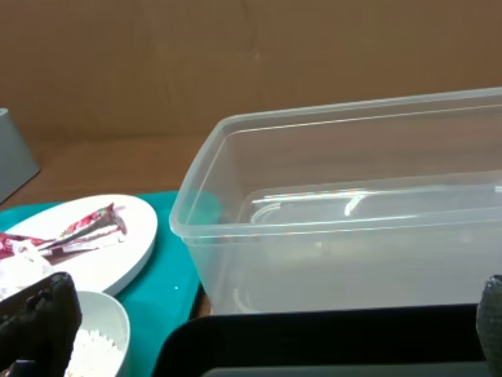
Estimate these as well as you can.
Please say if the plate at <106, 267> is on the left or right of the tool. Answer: left
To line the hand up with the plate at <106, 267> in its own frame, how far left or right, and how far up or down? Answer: left 6 in, then down 8 in
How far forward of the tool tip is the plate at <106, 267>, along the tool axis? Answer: 9 in
